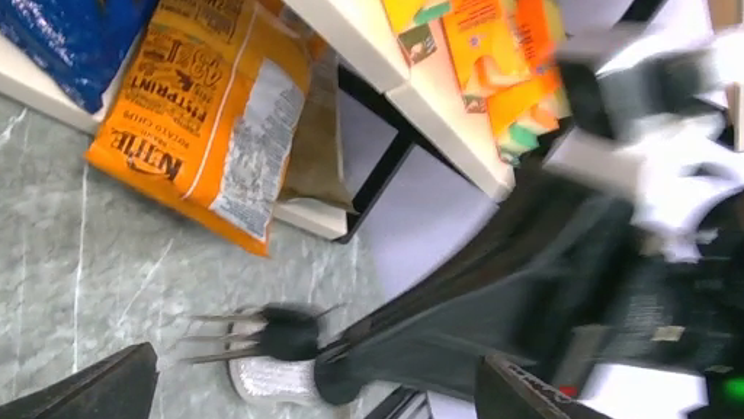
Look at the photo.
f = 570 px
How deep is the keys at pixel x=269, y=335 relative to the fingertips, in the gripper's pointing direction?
2.1in

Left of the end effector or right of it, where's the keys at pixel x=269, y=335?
left

